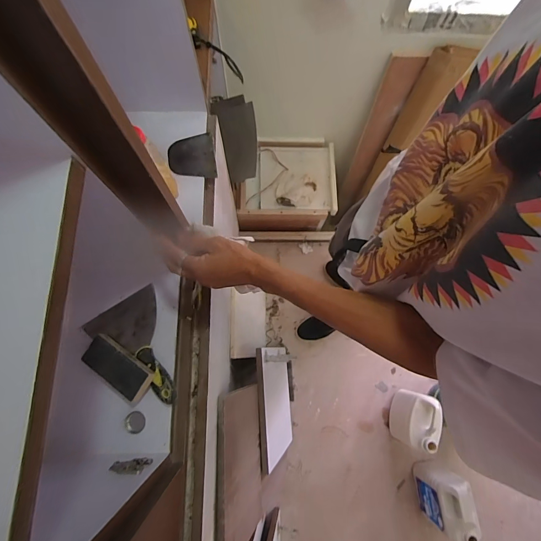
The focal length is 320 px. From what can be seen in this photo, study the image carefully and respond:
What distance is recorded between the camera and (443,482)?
3.394ft

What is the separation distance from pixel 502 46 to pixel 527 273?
0.571 feet

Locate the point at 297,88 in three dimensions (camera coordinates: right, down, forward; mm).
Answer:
(89, -603, 1059)

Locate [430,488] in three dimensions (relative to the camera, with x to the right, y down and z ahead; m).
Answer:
(0.553, 0.752, 1.101)

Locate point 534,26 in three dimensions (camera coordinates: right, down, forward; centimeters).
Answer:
(17.4, -16.1, 21.0)

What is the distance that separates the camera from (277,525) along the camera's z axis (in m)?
1.075

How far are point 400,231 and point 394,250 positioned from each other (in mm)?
30

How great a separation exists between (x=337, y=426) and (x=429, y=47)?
1332 millimetres

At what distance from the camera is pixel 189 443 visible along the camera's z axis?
0.600 meters

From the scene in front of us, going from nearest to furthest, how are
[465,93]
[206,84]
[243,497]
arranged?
[465,93], [206,84], [243,497]

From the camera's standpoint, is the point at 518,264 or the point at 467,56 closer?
the point at 518,264

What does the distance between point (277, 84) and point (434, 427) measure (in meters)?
1.245

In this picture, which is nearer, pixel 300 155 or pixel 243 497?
pixel 243 497

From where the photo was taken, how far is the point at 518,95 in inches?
8.26

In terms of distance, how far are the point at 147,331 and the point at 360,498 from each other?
1.184 meters

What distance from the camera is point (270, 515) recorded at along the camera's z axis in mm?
1159

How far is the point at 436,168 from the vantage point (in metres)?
0.309

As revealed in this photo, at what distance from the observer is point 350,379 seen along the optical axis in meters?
1.300

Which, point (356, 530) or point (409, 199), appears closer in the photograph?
point (409, 199)

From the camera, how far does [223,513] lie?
66.9cm

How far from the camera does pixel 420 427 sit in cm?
109.7

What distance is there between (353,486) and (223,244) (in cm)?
126.3

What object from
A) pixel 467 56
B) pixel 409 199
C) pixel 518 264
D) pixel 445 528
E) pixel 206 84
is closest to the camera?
pixel 518 264
